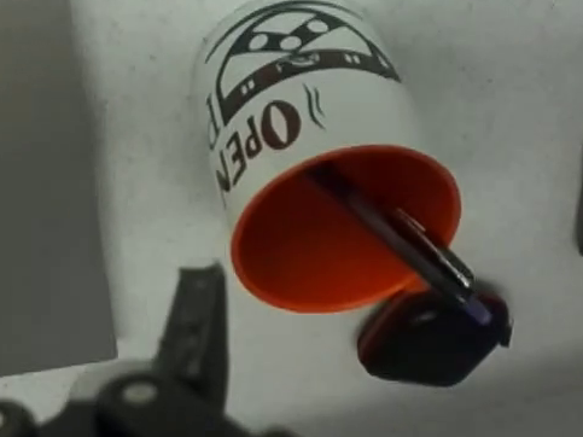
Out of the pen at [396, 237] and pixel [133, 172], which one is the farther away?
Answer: pixel [133, 172]
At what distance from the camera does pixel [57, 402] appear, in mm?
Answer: about 510mm
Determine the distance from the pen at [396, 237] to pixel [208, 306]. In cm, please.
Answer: about 18.8cm
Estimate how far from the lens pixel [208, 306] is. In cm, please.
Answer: about 14.3cm
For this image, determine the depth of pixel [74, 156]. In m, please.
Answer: about 0.363m
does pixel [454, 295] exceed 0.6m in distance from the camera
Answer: no
